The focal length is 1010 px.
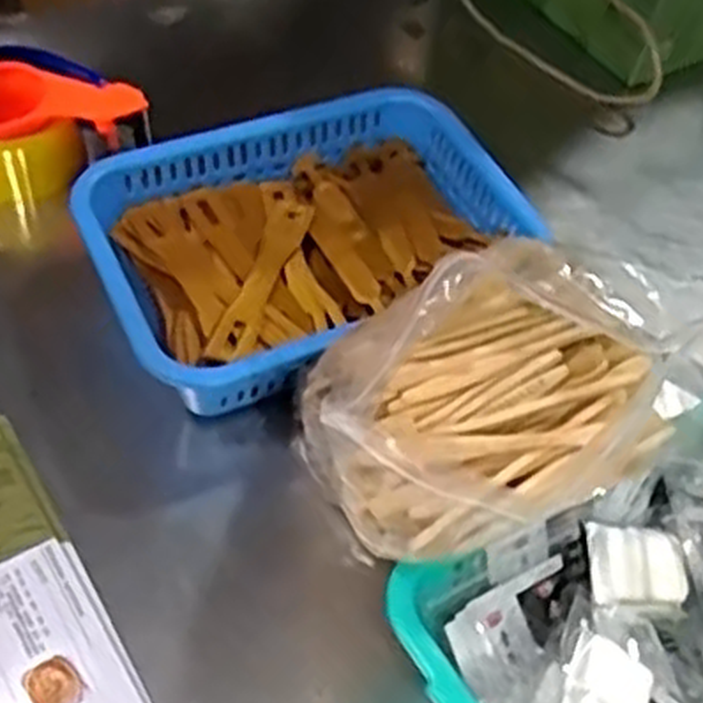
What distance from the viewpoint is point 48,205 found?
90.6cm

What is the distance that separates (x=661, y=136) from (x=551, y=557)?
53.1 centimetres

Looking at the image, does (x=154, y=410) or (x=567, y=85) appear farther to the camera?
(x=567, y=85)

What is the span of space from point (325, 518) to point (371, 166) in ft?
1.031

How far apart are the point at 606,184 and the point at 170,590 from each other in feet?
1.777

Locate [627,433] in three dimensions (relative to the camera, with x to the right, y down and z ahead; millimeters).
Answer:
(145, 43, 531)

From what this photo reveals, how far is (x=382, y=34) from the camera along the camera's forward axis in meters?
1.809

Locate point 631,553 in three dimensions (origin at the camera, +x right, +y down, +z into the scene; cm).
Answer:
(16.2, 11.7, 58.8)

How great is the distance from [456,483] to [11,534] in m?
0.302

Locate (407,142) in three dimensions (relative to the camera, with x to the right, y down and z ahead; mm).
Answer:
(47, -177, 851)

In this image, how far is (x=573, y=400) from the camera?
0.536m

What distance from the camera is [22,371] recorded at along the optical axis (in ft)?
2.450

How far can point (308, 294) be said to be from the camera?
29.24 inches

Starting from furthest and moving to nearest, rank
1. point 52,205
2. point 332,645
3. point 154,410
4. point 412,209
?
point 52,205, point 412,209, point 154,410, point 332,645

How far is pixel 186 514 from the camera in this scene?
0.672 m

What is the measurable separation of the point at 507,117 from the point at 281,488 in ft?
1.725

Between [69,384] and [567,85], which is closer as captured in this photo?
[69,384]

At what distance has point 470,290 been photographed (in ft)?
1.780

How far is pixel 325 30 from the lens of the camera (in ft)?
5.345

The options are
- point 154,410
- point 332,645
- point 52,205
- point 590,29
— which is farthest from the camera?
point 590,29

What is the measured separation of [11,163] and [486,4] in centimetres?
54.6

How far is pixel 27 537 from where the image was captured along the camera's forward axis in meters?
0.639

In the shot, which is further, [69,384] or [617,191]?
[617,191]
